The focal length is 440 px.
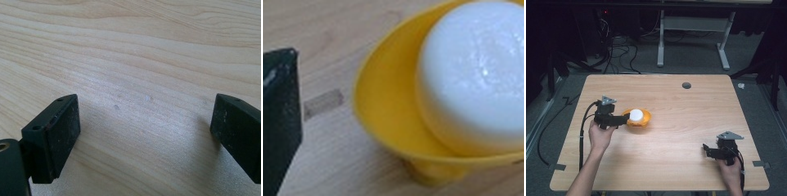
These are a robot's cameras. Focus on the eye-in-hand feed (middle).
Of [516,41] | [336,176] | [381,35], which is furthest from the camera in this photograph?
[381,35]

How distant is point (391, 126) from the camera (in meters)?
0.18

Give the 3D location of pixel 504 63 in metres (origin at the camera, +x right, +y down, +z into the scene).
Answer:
(0.044, -0.014, 0.170)

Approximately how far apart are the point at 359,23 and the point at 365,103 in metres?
0.09

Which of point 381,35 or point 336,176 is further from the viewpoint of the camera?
point 381,35

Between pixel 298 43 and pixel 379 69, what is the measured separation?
8.0cm

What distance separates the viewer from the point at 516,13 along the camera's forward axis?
0.595ft

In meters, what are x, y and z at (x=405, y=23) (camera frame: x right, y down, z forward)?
(0.005, -0.032, 0.186)

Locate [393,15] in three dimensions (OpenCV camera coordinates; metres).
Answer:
(0.000, -0.049, 0.256)

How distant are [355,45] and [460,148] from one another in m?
0.10

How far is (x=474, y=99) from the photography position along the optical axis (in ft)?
0.54

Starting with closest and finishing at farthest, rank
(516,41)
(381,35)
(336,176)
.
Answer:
(516,41), (336,176), (381,35)

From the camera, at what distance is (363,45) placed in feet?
0.81

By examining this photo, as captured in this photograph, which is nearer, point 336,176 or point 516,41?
point 516,41

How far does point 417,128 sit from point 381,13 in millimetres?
94

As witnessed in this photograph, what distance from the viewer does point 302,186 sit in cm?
21.1

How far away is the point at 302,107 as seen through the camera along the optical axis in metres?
0.23

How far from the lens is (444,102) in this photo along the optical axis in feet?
0.55

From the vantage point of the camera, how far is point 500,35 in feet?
0.58

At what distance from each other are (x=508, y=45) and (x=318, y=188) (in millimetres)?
109

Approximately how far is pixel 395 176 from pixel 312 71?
0.07m

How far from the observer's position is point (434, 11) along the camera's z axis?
0.622 ft
